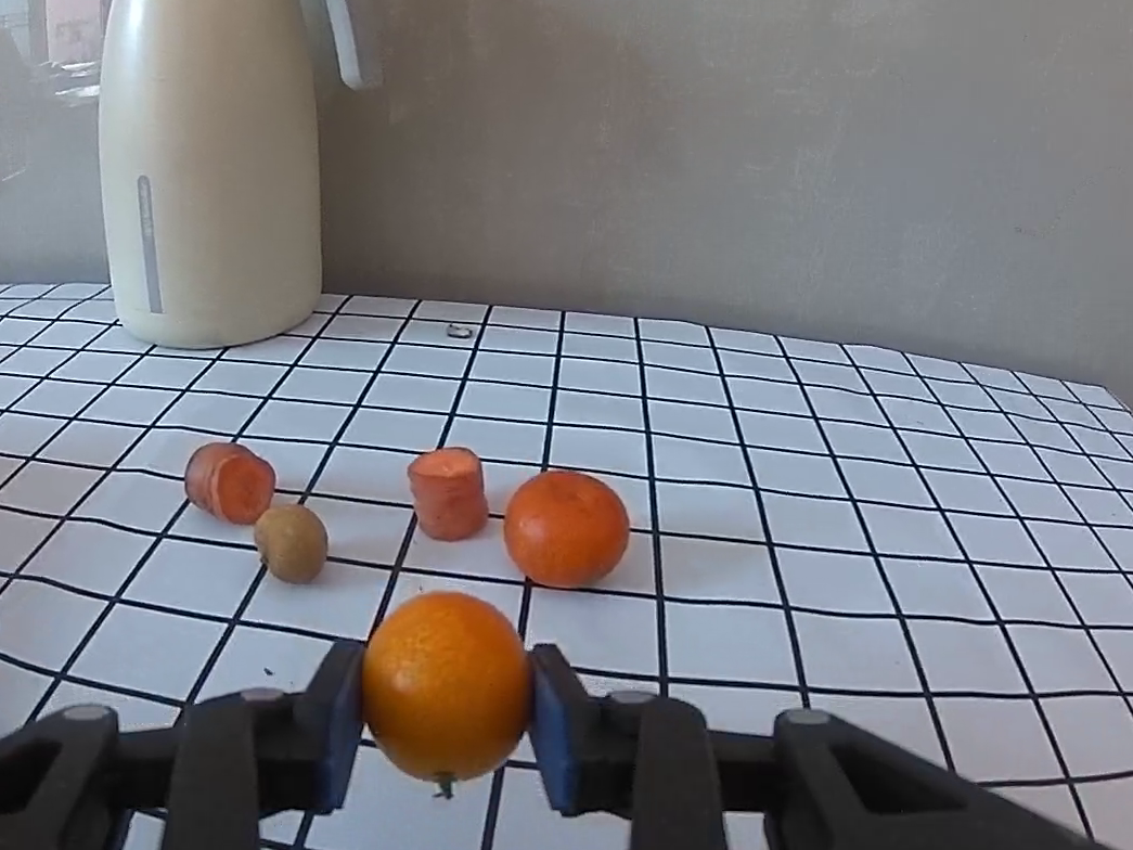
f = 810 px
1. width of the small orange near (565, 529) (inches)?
About 1.7 inches across.
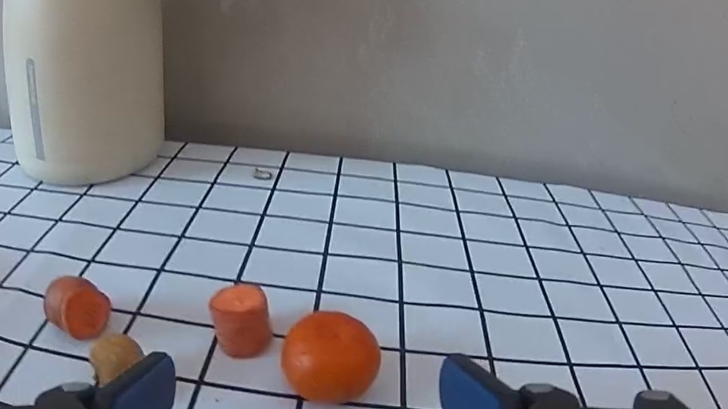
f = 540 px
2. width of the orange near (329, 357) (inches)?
About 1.7 inches across.
